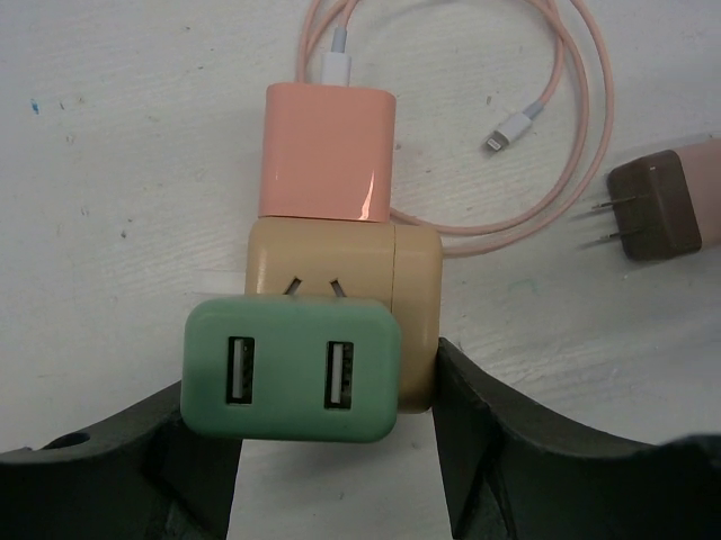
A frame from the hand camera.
<question>How far do you reckon the point at (256, 331) is from the point at (443, 155)? Give it in metres. Leave out the unit.</question>
<answer>0.133</answer>
<question>Is it the point at (256, 331) or the point at (595, 312) that's farther from the camera?</question>
<answer>point at (595, 312)</answer>
<question>What is the direct line distance between the point at (327, 62) and the point at (697, 323)? Give it in metres. Leave out the unit.</question>
<answer>0.187</answer>
